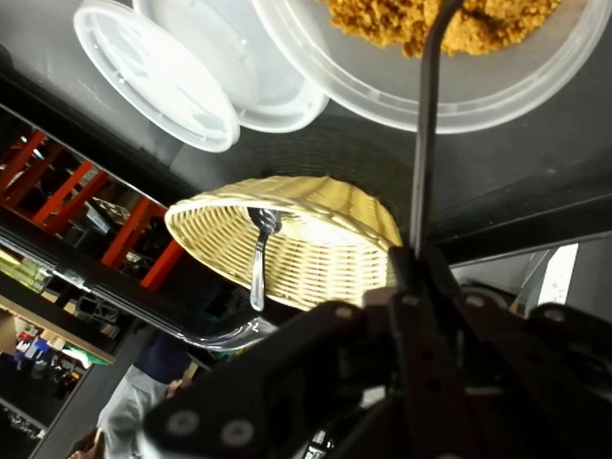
which of point (85, 350) and the oval wicker basket at (333, 261) does the camera see from farther away
Answer in a sentence.

Between point (85, 350) and the oval wicker basket at (333, 261), the greater distance from the camera belongs to point (85, 350).

I'd like the distance from the camera to the spoon at (259, 255). Answer in a sentence.

The distance from the camera to the spoon at (259, 255) is 42.8 cm.

Find the real distance, not the image one, between point (104, 359) and point (158, 349). Answer in a sentence.

The distance separating point (104, 359) and point (158, 349) is roughly 32.4 cm.

Could you estimate how far point (544, 274) is from the camera? Answer in a sentence.

From the viewpoint of this photo, point (544, 274) is 105.7 cm away.

Roughly how far is the spoon at (259, 255) from the oval wicker basket at (333, 261) in the actual scene? Answer in a sentence.

Measured point to point, the spoon at (259, 255) and the oval wicker basket at (333, 261) are 6.8 cm apart.

